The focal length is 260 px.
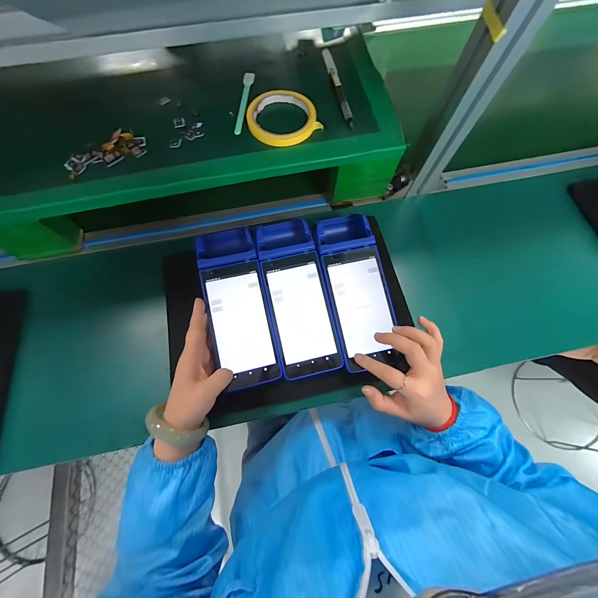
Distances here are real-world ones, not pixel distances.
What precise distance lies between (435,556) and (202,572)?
0.241 meters

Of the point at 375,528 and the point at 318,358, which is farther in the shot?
the point at 318,358

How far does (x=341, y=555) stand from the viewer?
18.9 cm

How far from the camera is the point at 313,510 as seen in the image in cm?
22.3

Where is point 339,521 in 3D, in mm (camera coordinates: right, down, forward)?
(33, 180, 207)

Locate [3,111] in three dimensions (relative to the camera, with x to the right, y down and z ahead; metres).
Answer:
(-0.402, -0.255, 0.348)

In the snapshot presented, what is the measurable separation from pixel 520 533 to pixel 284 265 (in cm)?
32.0

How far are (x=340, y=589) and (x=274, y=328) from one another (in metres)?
0.235

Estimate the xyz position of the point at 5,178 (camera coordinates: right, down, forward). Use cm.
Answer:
(-39.3, -16.1, 34.3)

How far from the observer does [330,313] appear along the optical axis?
0.340 metres

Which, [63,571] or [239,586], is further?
[63,571]

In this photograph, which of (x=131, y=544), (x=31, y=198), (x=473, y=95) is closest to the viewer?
(x=131, y=544)

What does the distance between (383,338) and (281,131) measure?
0.307 m

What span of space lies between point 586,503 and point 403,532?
0.215 m

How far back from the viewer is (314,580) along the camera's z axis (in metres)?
0.180

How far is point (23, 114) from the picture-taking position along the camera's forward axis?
0.364 m

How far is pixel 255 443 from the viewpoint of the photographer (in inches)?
19.15

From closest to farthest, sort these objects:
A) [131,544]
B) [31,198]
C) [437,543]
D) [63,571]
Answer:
[437,543] < [131,544] < [31,198] < [63,571]

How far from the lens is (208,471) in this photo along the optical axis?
11.75 inches

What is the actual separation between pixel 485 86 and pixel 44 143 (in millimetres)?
592

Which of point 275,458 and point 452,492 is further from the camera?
point 275,458

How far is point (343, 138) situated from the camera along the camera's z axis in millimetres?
352

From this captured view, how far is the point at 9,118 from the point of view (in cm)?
35.2
